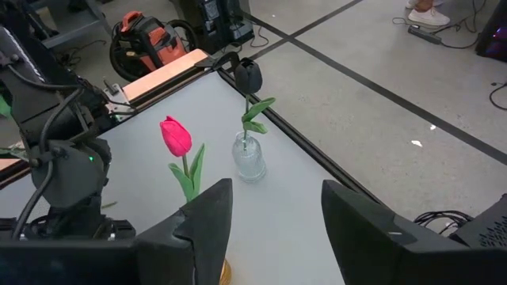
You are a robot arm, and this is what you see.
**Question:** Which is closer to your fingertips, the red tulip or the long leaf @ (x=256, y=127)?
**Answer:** the red tulip

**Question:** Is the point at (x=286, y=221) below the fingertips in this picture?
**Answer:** yes

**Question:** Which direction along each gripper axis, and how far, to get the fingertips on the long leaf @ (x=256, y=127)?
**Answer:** 0.4 inches left / 2.2 inches down / 10.9 inches forward

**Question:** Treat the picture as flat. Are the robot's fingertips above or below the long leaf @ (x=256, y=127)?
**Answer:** below

